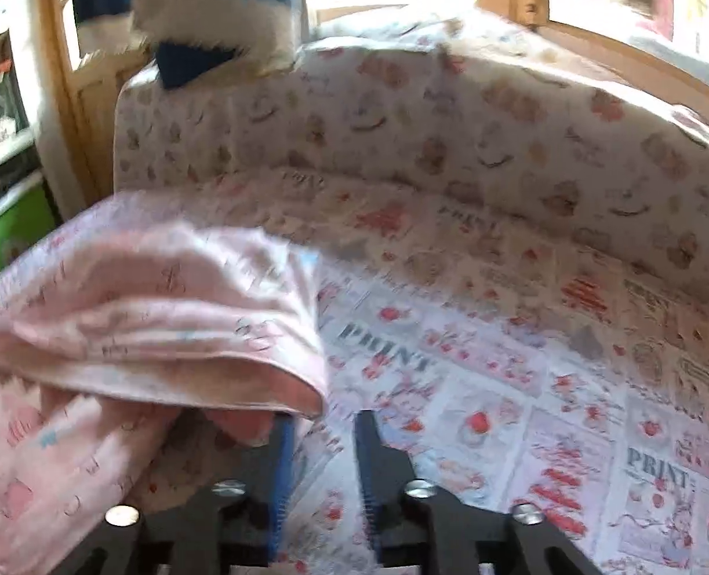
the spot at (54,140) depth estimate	820 millimeters.
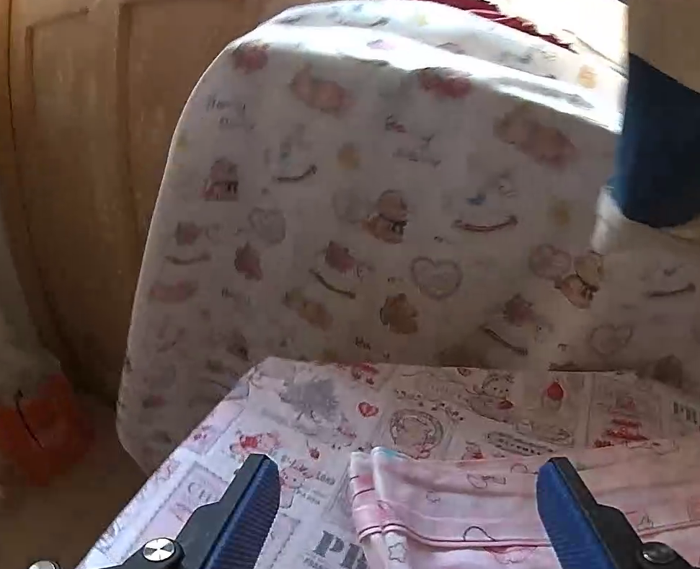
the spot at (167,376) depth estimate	402 millimeters.
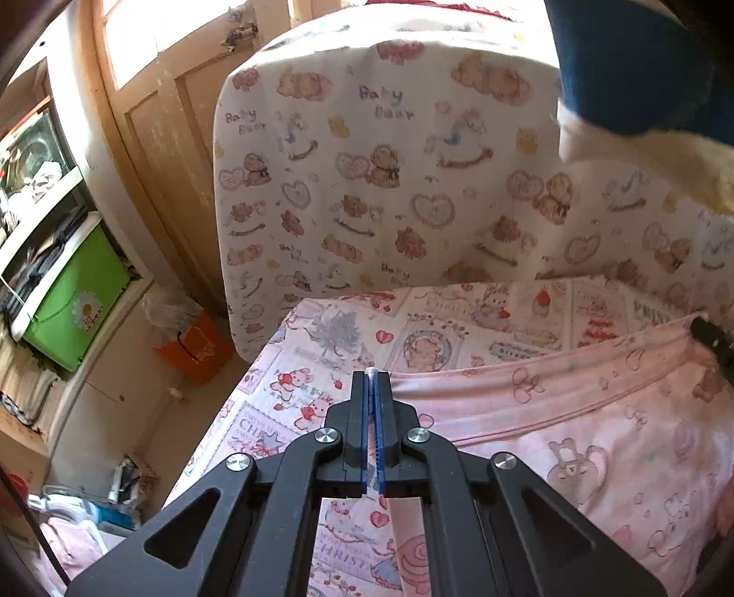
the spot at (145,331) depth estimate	698 millimeters.
